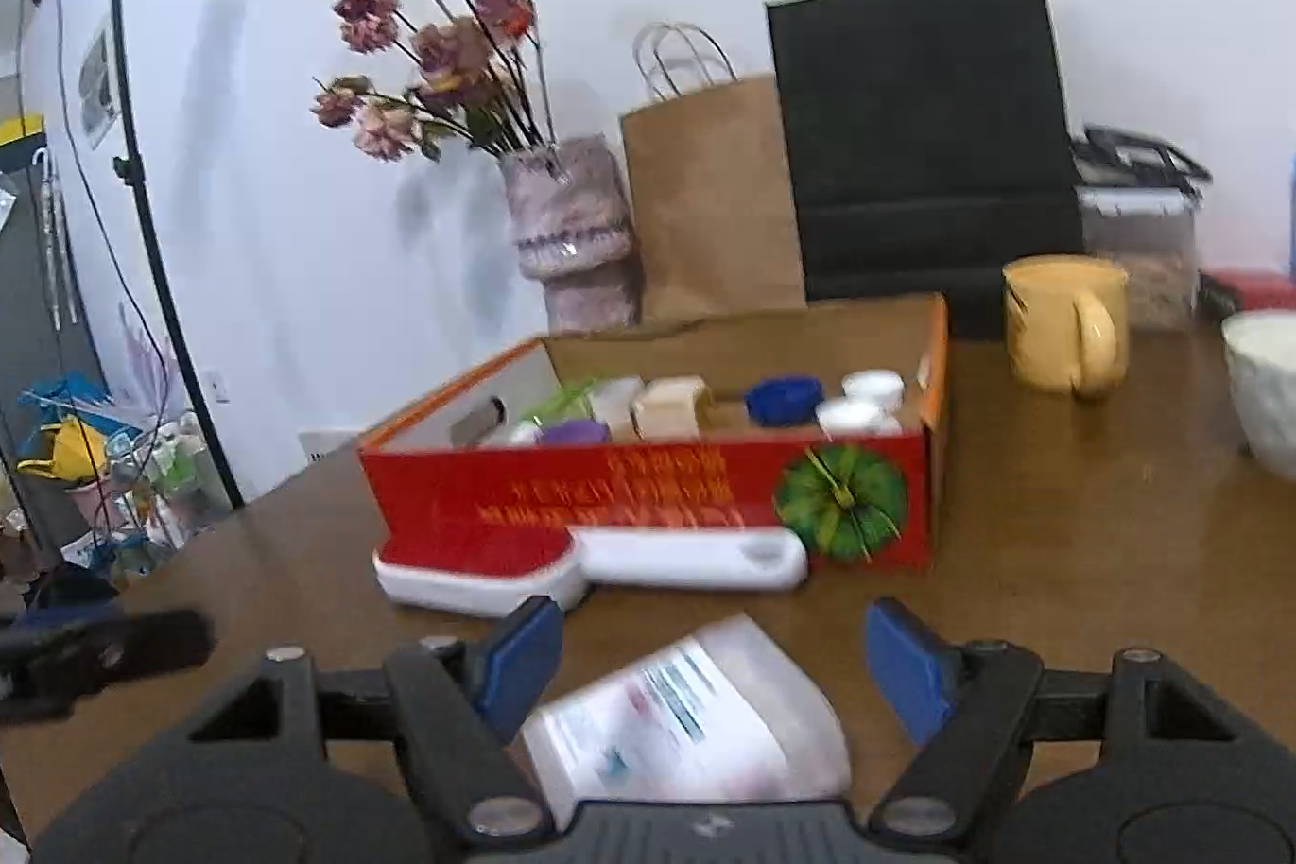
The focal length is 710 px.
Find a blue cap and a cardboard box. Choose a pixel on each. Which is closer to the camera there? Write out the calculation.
Blue cap: pixel (785, 399), depth ≈ 47.8 cm
Cardboard box: pixel (863, 497), depth ≈ 29.7 cm
Depths: 29.7 < 47.8
Closer: cardboard box
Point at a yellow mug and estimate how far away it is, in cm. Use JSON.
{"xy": [1068, 305], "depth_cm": 42.7}
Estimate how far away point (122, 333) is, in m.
1.709
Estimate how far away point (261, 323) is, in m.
1.268
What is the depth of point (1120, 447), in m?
0.367
